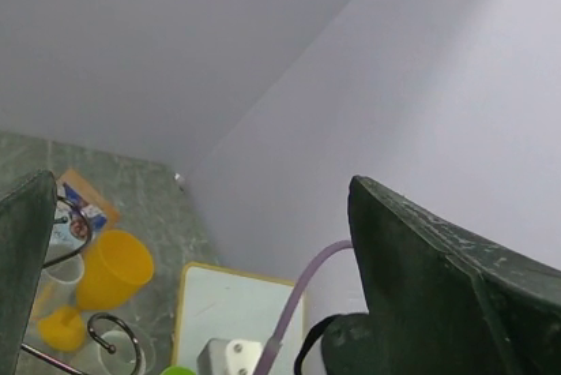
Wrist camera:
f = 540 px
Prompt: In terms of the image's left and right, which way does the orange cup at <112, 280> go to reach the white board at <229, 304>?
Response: right

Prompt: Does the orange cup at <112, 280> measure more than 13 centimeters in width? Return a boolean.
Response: false

